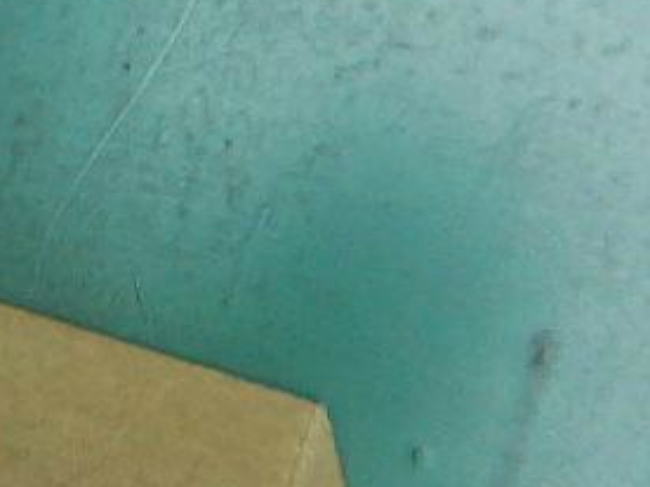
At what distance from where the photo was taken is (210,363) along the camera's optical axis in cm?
28.2

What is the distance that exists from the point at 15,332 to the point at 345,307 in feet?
0.25

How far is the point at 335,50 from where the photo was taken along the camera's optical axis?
274 mm

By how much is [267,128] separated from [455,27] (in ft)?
0.17

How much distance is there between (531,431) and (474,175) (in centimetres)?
6.1

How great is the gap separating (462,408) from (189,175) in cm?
8.4

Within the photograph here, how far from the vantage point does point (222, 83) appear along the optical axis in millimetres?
276

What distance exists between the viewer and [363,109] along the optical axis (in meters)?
0.28

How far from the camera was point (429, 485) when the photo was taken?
283mm

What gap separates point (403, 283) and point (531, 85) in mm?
55

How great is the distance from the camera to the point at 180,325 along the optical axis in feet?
0.93

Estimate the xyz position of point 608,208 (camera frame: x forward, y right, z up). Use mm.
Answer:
(274, 66, 8)

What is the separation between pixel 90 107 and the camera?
0.913 feet

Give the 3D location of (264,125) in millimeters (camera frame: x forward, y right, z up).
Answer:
(276, -14, 28)

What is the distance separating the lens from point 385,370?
0.28 meters

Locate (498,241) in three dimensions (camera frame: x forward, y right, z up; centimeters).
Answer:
(27.6, 4.0, 0.1)

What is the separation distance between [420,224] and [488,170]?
0.067 ft

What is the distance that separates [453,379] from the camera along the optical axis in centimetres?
28.0
